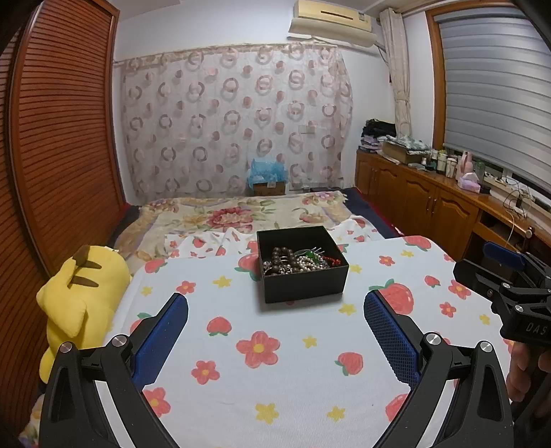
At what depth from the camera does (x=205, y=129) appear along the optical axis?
73.66 inches

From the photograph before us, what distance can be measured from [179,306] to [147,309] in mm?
277

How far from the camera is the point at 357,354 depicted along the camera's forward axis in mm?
232

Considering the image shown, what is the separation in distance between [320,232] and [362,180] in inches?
80.96

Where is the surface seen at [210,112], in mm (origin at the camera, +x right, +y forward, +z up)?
(-606, 1807, 1050)

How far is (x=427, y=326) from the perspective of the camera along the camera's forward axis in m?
0.251

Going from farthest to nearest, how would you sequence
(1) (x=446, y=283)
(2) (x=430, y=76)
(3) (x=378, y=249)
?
(2) (x=430, y=76)
(3) (x=378, y=249)
(1) (x=446, y=283)

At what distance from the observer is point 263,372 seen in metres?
0.218

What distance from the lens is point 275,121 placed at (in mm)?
1969

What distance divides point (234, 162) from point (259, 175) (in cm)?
27.7

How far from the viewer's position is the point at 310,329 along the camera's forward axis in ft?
0.901

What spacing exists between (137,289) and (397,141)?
1916mm

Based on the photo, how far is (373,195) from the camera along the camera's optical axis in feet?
6.671

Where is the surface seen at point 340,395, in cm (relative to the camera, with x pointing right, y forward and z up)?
(7.4, 18.4, -19.2)

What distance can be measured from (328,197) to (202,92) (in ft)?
4.912

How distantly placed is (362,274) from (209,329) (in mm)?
276

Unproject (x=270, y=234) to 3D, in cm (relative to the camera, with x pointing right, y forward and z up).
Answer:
(-0.9, 40.6, -1.9)

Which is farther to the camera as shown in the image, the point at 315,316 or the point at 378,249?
the point at 378,249

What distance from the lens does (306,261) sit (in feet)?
1.228

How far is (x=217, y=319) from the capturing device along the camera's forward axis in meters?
0.292

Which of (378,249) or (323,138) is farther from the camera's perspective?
(323,138)

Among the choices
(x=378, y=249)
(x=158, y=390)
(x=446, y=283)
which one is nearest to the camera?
(x=158, y=390)

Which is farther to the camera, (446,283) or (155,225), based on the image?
(155,225)
